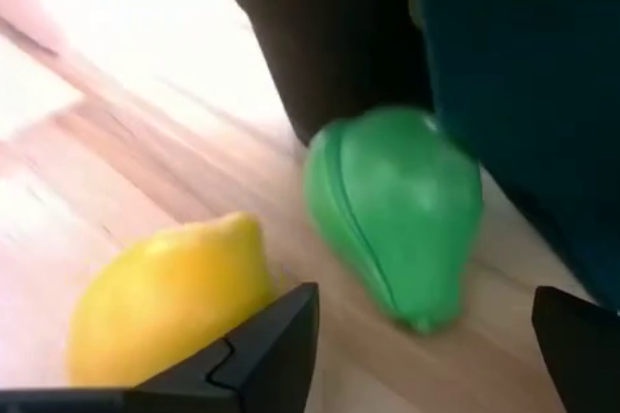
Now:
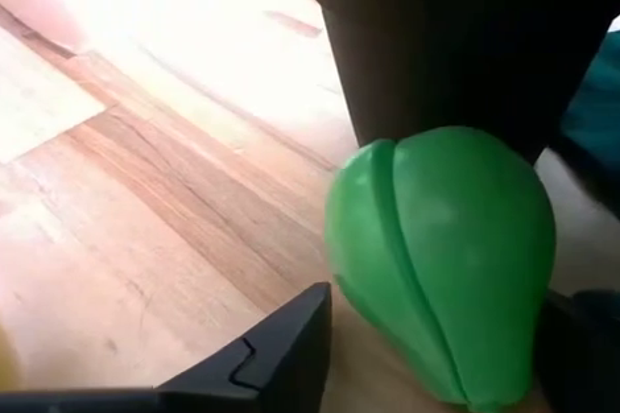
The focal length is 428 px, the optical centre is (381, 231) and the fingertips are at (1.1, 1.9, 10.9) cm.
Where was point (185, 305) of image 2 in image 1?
[146, 242]
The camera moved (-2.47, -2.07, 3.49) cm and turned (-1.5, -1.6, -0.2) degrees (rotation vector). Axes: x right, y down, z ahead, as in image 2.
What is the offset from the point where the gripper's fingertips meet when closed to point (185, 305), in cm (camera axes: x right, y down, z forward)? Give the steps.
Match in image 1: (146, 242)
Lens distortion: small
Without the rotation = (146, 242) rotated by (1.5, 1.6, 0.2) degrees = (161, 230)
Shift in y = 230 − 305 = -75 px
Pixels from centre = 230 − 231 = -1 px
Depth = (focal length × move down − pixels from centre × move ahead) ÷ shift = (428 × (-2.07) − (-1) × 3.49) ÷ (-75) = (-885.96 − (-3.49)) ÷ (-75) = -882.47 ÷ (-75) = 11.8 cm
Right of the camera = (x − centre x) × depth ÷ focal length = (185 − 381) × 11.8 ÷ 428 = -5.4 cm
Down from the camera = (y − centre y) × depth ÷ focal length = (305 − 231) × 11.8 ÷ 428 = 2.0 cm
Offset = (right, down, depth) − fingertips = (-5.4, 2.0, 11.8) − (1.1, 1.9, 10.9) = (-6.5, 0.1, 0.9) cm
Between the fingers? no
